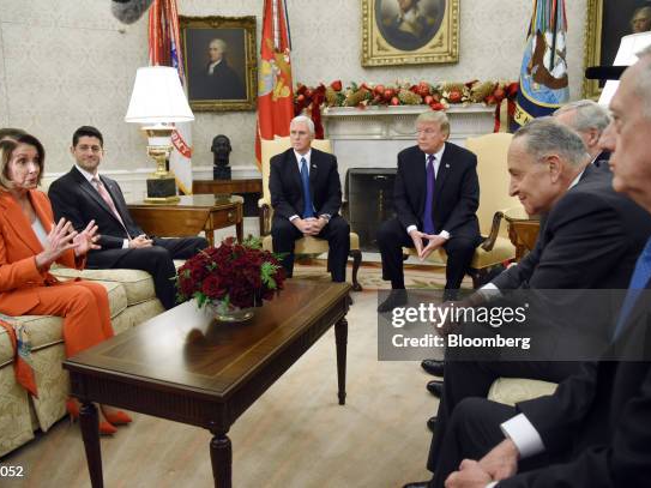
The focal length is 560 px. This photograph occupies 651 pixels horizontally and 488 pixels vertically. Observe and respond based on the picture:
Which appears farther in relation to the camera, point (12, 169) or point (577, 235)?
point (12, 169)

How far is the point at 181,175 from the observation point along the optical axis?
6041mm

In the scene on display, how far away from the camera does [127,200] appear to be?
6030mm

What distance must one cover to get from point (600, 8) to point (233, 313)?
4.80m

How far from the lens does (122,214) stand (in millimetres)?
3955

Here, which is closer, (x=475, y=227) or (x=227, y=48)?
(x=475, y=227)

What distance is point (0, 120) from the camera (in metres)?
5.18

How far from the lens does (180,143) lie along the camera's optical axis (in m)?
5.98

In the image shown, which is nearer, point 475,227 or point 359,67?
point 475,227

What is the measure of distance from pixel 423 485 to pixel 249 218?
5.03 m

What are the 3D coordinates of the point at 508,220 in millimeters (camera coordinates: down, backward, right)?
(-154, -3603, 1176)

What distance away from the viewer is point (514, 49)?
575 centimetres

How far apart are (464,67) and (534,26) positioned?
2.98ft

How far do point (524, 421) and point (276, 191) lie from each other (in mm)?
3596

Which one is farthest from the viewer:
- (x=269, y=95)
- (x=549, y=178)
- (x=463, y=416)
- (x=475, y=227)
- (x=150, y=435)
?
(x=269, y=95)

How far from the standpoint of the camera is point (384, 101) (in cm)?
588

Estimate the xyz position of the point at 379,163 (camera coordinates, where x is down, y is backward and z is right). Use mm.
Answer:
(-897, -6236, 601)

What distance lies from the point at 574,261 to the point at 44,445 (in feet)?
7.73

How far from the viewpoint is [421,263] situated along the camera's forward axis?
19.4ft

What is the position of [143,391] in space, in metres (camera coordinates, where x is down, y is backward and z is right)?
(0.48, -1.82, -0.60)

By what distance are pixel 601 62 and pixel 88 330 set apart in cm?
505

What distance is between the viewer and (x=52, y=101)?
5508 mm

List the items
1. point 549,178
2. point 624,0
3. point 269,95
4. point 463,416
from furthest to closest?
point 269,95 > point 624,0 > point 549,178 > point 463,416
